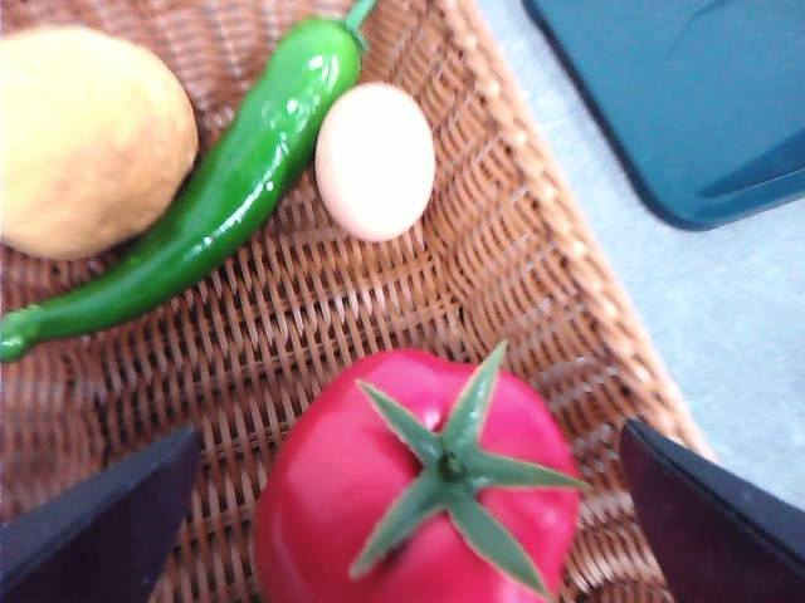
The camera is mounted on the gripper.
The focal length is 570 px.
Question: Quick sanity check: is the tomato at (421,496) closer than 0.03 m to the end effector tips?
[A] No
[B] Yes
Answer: B

